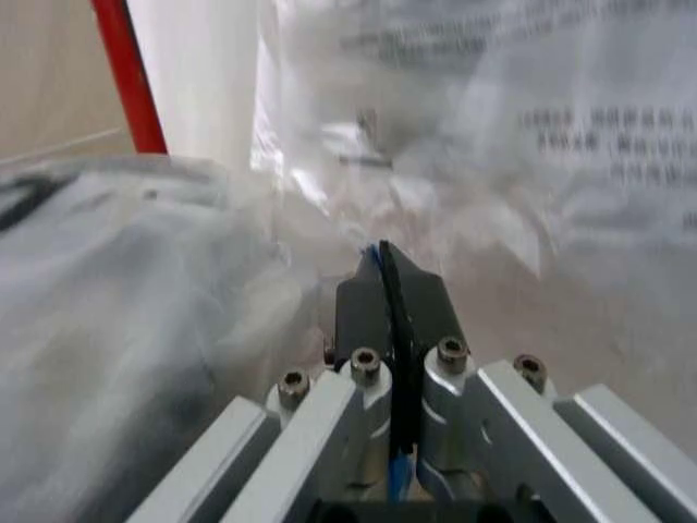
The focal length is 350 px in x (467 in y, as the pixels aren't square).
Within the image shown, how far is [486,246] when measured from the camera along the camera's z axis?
6.98 inches

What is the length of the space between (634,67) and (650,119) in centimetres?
1.5

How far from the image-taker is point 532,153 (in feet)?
0.499

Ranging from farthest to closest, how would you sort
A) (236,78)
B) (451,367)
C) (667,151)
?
(236,78) > (667,151) > (451,367)

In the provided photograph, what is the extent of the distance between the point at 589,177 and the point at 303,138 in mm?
168

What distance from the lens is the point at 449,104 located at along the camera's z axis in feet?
0.583

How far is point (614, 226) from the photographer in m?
0.134

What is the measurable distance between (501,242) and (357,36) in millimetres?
117

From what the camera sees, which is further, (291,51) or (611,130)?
(291,51)

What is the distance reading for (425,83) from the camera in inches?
7.26

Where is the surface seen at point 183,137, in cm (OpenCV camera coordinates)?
(-32.5, -19.0, 71.4)

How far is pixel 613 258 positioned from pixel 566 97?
0.169ft

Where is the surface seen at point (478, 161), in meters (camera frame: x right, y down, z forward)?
(0.065, -0.037, 0.171)

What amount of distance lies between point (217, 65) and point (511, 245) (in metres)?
0.482

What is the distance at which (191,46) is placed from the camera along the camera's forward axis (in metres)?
0.562

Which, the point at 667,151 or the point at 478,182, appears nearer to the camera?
the point at 667,151

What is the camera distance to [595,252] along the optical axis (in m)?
0.143

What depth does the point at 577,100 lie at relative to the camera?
0.448ft

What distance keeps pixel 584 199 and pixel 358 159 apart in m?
0.120

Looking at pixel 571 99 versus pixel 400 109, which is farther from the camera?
pixel 400 109

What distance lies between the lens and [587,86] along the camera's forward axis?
0.133 metres

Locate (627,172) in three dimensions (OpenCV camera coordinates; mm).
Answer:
(103, -25, 127)

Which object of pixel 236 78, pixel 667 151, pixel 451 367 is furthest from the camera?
pixel 236 78
